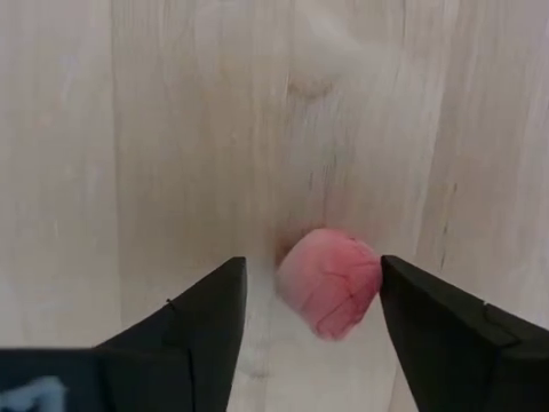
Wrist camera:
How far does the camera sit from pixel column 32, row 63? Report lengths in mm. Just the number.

93

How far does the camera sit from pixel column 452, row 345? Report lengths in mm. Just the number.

67

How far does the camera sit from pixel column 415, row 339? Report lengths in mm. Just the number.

81

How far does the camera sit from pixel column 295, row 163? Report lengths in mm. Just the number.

109

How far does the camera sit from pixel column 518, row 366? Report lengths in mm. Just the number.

51

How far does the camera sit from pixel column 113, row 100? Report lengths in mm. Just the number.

98

